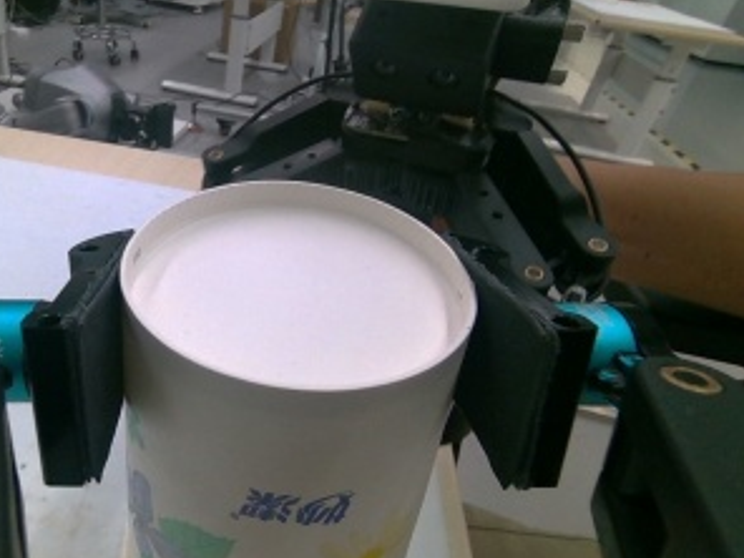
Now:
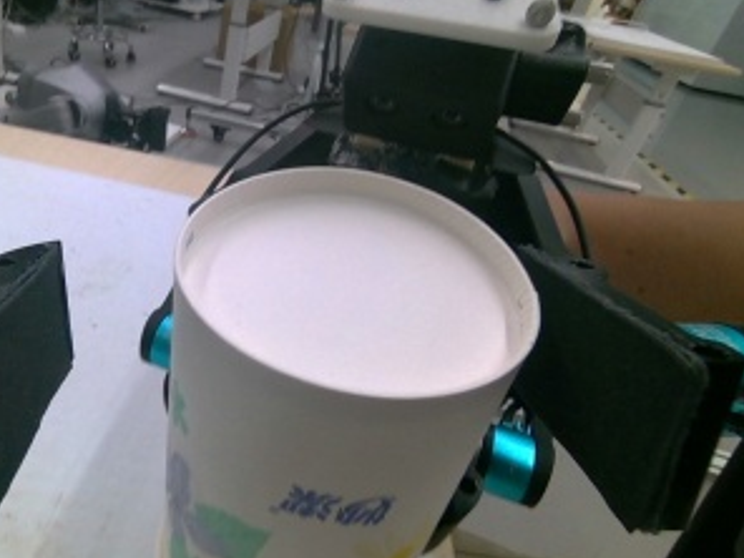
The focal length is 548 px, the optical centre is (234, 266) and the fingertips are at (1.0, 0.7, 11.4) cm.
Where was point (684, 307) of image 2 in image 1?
[689, 271]
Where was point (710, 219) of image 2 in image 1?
[714, 189]
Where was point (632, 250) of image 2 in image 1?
[638, 215]
